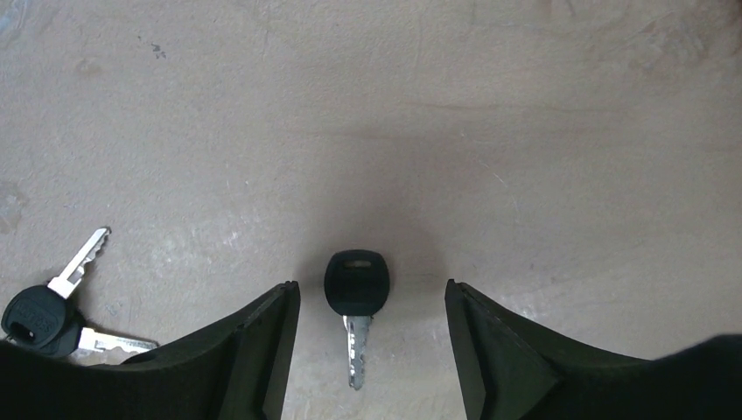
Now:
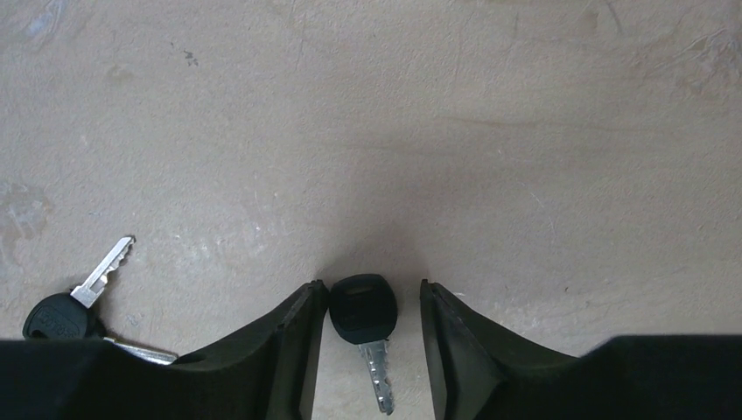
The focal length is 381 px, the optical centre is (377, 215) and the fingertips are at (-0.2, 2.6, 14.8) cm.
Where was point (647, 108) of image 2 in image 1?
[601, 88]
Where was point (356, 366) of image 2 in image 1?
[333, 348]
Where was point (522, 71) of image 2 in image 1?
[481, 56]
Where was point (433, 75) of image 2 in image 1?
[395, 62]
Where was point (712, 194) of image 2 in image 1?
[666, 170]
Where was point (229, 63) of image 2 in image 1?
[197, 55]
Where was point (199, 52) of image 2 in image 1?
[166, 45]
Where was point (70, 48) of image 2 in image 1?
[38, 43]
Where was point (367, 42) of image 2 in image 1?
[330, 31]
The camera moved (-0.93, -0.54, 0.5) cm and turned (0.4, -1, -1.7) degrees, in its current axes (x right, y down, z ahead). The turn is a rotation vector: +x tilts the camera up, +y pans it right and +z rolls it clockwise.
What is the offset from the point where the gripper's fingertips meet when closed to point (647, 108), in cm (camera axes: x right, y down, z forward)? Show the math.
In image 1: (601, 88)
Lens distortion: small
Corrected for the turn = (601, 88) rotated by (-0.4, 1, 1.7) degrees = (613, 96)
Shift in x = 613 - 647 = -34 px
Pixels from centre = 613 - 377 = 236 px
Depth = (focal length * move right - pixels from centre * move ahead) / shift = (381 * (-0.93) - 236 * 0.5) / (-34) = (-354.33 - 118) / (-34) = -472.33 / (-34) = 13.9 cm
Right of the camera ~ 10.0 cm
Down from the camera ~ -4.0 cm
Offset = (right, down, depth) - fingertips = (10.0, -4.0, 13.9) - (-0.2, 2.6, 14.8) = (10.2, -6.6, -0.9) cm
Between the fingers? no
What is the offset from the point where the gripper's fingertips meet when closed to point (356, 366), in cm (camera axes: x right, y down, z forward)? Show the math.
In image 1: (333, 348)
Lens distortion: small
Corrected for the turn = (333, 348) rotated by (-0.4, 1, 1.7) degrees = (336, 349)
Shift in x = 336 - 356 = -20 px
Pixels from centre = 336 - 377 = -41 px
Depth = (focal length * move right - pixels from centre * move ahead) / shift = (381 * (-0.93) - (-41) * 0.5) / (-20) = (-354.33 - (-20.5)) / (-20) = -333.83 / (-20) = 16.7 cm
Right of the camera = (x - centre x) * depth / focal length = (356 - 377) * 16.7 / 381 = -0.9 cm
Down from the camera = (y - centre y) * depth / focal length = (366 - 215) * 16.7 / 381 = 6.6 cm
Offset = (right, down, depth) - fingertips = (-0.9, 6.6, 16.7) - (-0.2, 2.6, 14.8) = (-0.7, 4.0, 1.9) cm
Between the fingers? no
